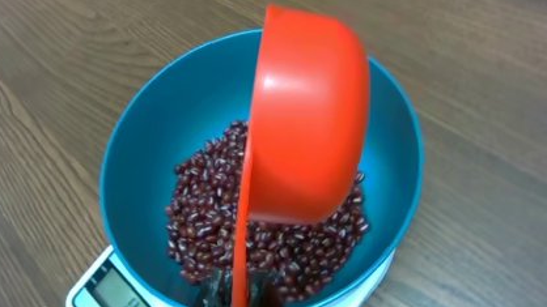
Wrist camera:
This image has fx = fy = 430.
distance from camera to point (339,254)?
23.8 cm

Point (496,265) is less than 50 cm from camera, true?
Yes

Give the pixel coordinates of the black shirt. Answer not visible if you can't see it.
not visible

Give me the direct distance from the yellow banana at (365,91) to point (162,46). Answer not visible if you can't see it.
not visible

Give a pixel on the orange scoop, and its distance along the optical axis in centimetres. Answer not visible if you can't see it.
(309,129), 9.1 cm

